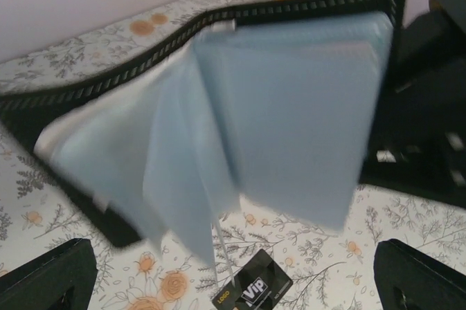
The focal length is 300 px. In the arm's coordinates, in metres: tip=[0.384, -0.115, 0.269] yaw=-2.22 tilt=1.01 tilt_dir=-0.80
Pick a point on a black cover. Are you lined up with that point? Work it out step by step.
Black cover: at (25, 111)
Spot straight below the gripper: (180, 309)
Offset right in the picture ≈ -0.072 m
Offset up in the picture ≈ 0.042 m
Picture right, in the arm's axes = (cos(yaw), sin(yaw)) = (cos(-2.22), sin(-2.22)) = (-0.605, -0.797)
Picture up, in the arm's axes = (-sin(yaw), cos(yaw)) = (0.797, -0.605)
Move = offset right × picture right + offset up × picture up = -0.072 × (-0.605, -0.797) + 0.042 × (0.797, -0.605) = (0.077, 0.032) m
Goal = tip + move = (0.384, -0.115) + (0.077, 0.032) = (0.461, -0.083) m
Length of the move = √(0.077² + 0.032²) = 0.083 m
Lined up (within 0.02 m)? 0.083 ≥ 0.02, so no
